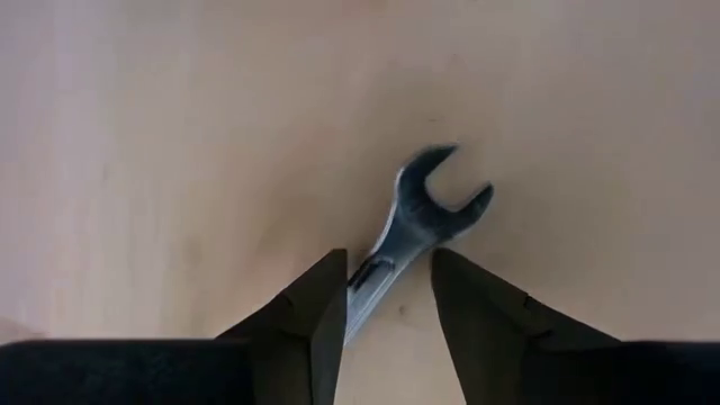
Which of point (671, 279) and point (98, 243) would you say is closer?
point (671, 279)

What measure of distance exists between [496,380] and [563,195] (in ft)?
0.169

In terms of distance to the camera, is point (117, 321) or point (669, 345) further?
point (117, 321)

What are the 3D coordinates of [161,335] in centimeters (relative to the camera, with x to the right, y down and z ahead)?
(-6.9, 4.4, 12.3)

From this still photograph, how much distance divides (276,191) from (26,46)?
83 millimetres

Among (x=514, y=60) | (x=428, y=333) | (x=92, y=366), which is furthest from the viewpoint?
(x=428, y=333)

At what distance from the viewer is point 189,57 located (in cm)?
9.9

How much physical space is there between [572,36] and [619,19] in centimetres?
1.1

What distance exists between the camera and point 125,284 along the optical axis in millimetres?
120

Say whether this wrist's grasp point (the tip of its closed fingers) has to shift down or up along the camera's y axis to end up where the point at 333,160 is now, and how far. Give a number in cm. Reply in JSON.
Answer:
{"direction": "up", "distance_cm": 3.2}

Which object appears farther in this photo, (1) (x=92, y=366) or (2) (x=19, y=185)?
(2) (x=19, y=185)

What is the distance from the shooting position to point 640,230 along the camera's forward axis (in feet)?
0.311

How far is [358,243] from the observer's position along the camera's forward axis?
10.6 centimetres

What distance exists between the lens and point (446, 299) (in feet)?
0.321

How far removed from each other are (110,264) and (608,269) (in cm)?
15.1

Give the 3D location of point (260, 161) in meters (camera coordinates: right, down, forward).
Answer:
(-0.029, -0.013, 0.104)

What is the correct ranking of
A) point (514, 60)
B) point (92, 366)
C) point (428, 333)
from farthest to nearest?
1. point (428, 333)
2. point (514, 60)
3. point (92, 366)

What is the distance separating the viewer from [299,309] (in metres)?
0.068

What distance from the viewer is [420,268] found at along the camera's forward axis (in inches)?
4.14

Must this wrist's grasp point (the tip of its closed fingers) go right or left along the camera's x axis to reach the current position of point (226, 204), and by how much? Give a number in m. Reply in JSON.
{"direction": "left", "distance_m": 0.051}

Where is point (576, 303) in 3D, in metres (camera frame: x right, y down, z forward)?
(0.060, 0.027, 0.102)

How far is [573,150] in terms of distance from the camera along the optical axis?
0.092 metres

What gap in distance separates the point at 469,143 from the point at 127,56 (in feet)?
0.320

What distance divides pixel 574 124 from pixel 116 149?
0.422ft

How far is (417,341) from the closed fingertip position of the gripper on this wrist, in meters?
0.023

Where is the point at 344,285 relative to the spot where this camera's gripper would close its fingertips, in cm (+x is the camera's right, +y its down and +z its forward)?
(-1.5, 0.1, -1.8)

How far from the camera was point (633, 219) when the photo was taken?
94mm
